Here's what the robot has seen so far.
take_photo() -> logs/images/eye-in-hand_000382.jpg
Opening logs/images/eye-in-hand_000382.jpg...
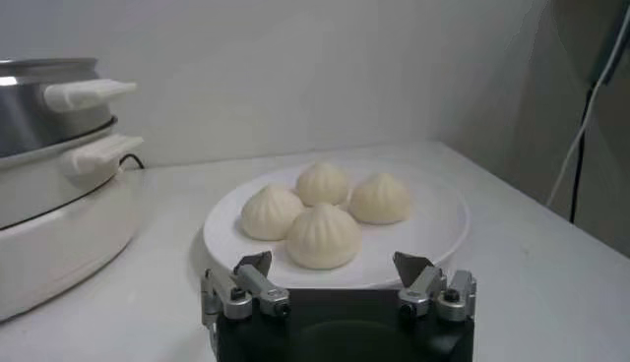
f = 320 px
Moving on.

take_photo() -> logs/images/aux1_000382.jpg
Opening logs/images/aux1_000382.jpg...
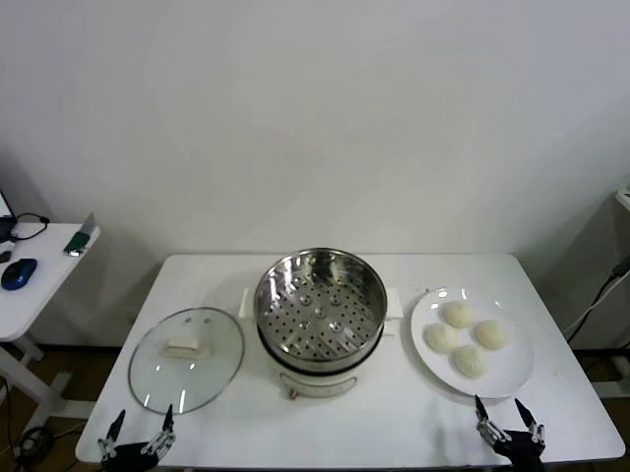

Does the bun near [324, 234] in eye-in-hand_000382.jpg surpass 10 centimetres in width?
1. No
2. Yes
1. No
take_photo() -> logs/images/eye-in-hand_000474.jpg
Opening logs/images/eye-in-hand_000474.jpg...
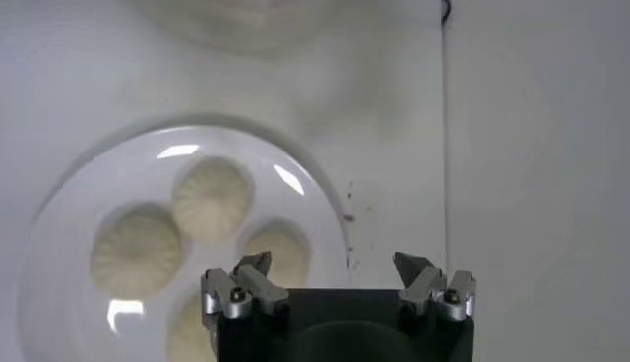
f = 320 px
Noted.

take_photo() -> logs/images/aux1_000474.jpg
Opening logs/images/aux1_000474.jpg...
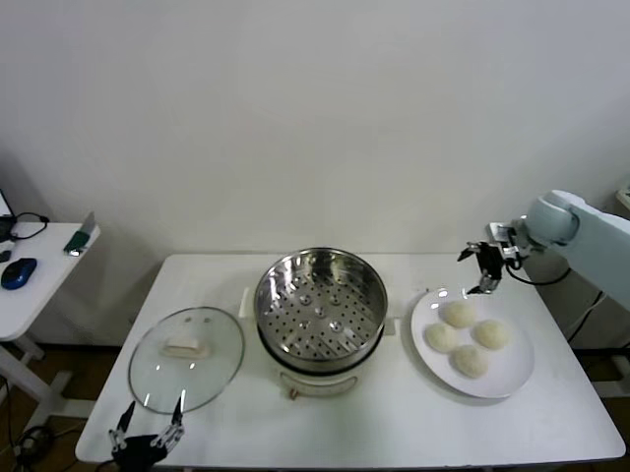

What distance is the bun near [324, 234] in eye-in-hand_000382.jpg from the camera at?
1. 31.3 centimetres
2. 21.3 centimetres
1. 31.3 centimetres
